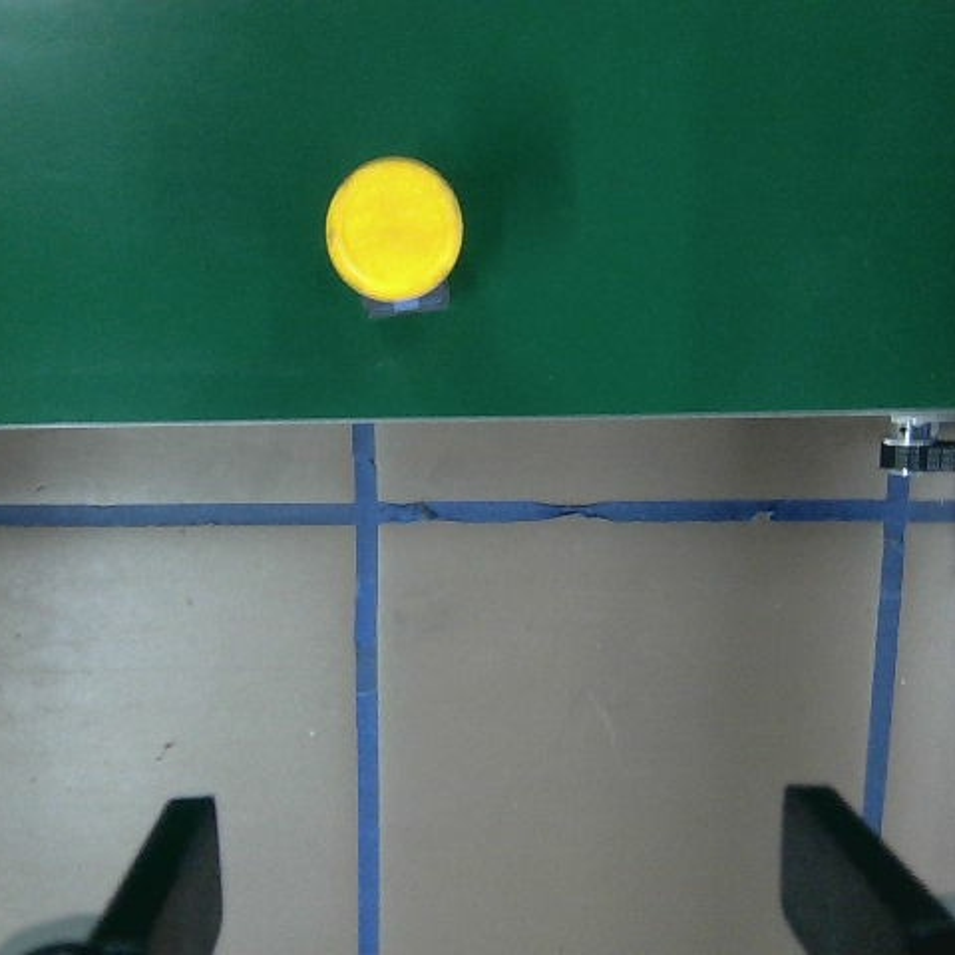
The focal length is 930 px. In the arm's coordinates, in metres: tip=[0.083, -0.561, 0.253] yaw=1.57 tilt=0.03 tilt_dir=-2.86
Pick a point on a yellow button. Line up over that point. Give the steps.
Yellow button: pixel (392, 223)
Spot straight below the gripper: (459, 559)
Offset right in the picture ≈ -0.021 m
Offset up in the picture ≈ 0.128 m
Picture right, in the arm's axes = (cos(yaw), sin(yaw)) = (cos(1.57), sin(1.57)) = (0.001, 1.000)
Picture up, in the arm's axes = (-sin(yaw), cos(yaw)) = (-1.000, 0.001)
Move = offset right * picture right + offset up * picture up = -0.021 * (0.001, 1.000) + 0.128 * (-1.000, 0.001) = (-0.128, -0.021) m
Target = tip + move = (0.083, -0.561) + (-0.128, -0.021) = (-0.045, -0.582) m
Distance to move = sqrt((-0.128)^2 + (-0.021)^2) = 0.130 m
Lined up already (within 0.02 m)? 0.130 >= 0.02, so no
